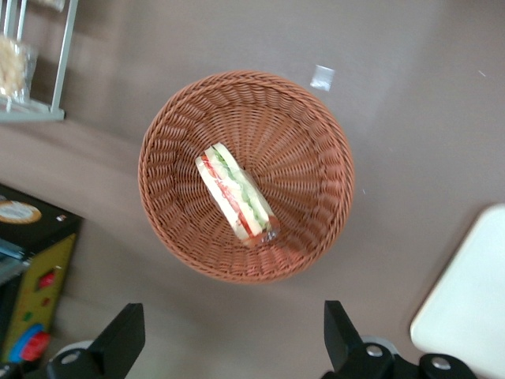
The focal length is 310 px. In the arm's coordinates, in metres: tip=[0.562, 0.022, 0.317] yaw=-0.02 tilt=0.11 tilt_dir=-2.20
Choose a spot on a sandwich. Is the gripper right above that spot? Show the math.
Sandwich: pixel (237, 194)
Going straight down, the gripper lands at: (255, 190)
Gap right in the picture ~ -0.022 m
Gap up in the picture ~ -0.004 m
Picture right, in the arm's axes = (cos(yaw), sin(yaw)) = (cos(-0.02), sin(-0.02)) = (1.000, -0.020)
Picture up, in the arm's axes = (-sin(yaw), cos(yaw)) = (0.020, 1.000)
Move = gap right * picture right + gap up * picture up = -0.022 * (1.000, -0.020) + (-0.004) * (0.020, 1.000) = (-0.022, -0.004) m
New position = tip + move = (0.562, 0.022) + (-0.022, -0.004) = (0.540, 0.018) m
Length of the move = sqrt((-0.022)**2 + (-0.004)**2) = 0.022 m
Lined up (within 0.02 m)? 0.022 >= 0.02, so no
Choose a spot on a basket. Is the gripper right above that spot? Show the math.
Basket: pixel (304, 166)
Going straight down, the gripper lands at: (255, 190)
Gap right in the picture ~ 0.067 m
Gap up in the picture ~ 0.017 m
Picture right, in the arm's axes = (cos(yaw), sin(yaw)) = (cos(-0.02), sin(-0.02)) = (1.000, -0.020)
Picture up, in the arm's axes = (-sin(yaw), cos(yaw)) = (0.020, 1.000)
Move = gap right * picture right + gap up * picture up = 0.067 * (1.000, -0.020) + 0.017 * (0.020, 1.000) = (0.067, 0.016) m
New position = tip + move = (0.562, 0.022) + (0.067, 0.016) = (0.629, 0.038) m
Length of the move = sqrt(0.067**2 + 0.016**2) = 0.069 m
Lined up (within 0.02 m)? 0.069 >= 0.02, so no
